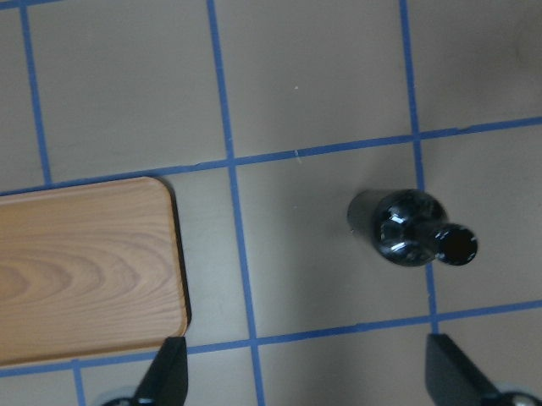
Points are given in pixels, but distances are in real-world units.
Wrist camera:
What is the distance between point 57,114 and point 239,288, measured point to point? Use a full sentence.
The distance separating point 57,114 and point 239,288 is roughly 33.2 centimetres.
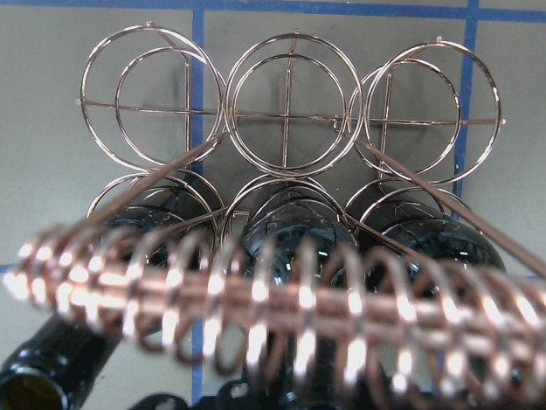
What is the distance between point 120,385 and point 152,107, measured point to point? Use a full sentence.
The distance separating point 120,385 and point 152,107 is roughly 27.1 centimetres.
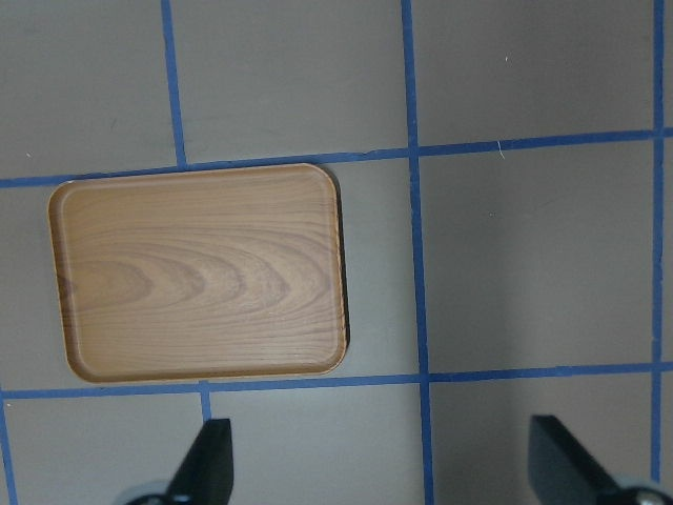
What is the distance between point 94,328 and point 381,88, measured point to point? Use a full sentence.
The distance separating point 94,328 and point 381,88 is roughly 40.6 centimetres.
